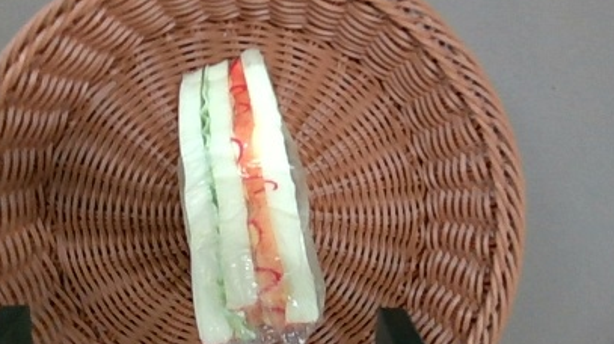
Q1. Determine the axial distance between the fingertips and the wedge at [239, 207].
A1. 86 mm.

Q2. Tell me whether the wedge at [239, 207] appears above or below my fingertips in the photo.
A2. Above.

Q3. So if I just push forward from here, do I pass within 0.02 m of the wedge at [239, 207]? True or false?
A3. True.

